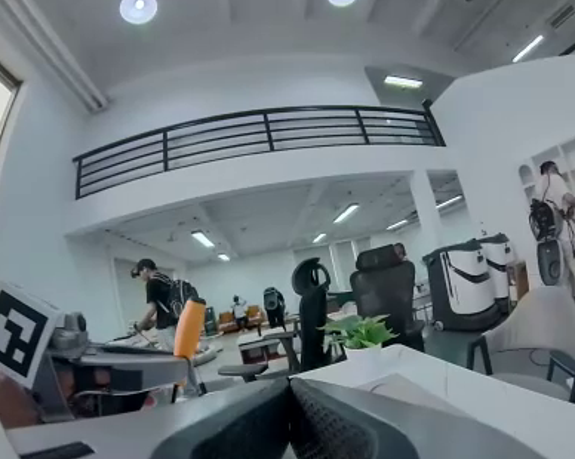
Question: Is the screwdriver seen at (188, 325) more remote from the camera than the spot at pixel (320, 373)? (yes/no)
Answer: no

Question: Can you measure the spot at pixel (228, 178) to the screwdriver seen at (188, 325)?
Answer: Estimated: 2.80 meters.

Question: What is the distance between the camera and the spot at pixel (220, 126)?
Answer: Somewhere near 3.21 meters.

